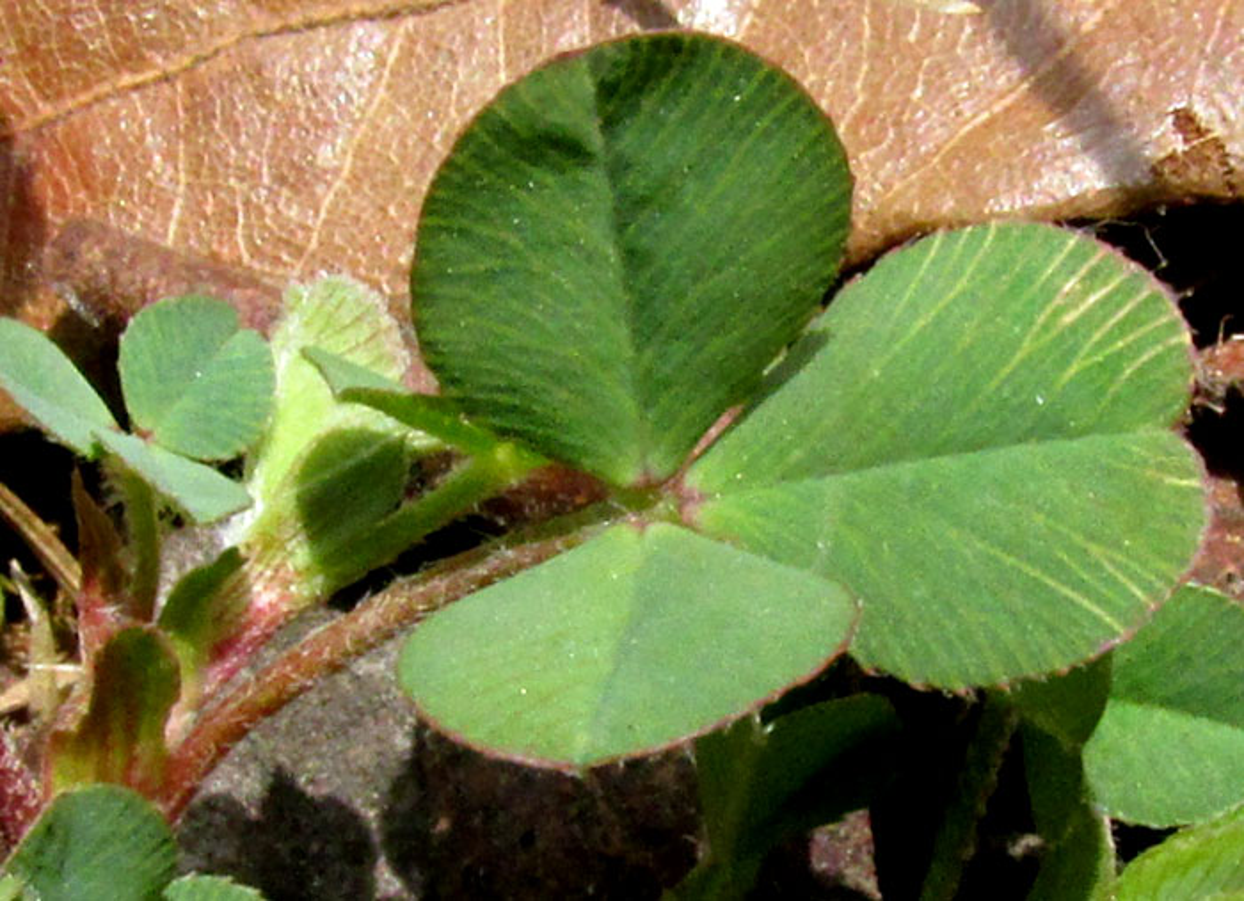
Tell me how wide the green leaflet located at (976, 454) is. The green leaflet located at (976, 454) is roughly 1 cm across.
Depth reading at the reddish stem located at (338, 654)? The reddish stem located at (338, 654) is at a depth of 5 cm.
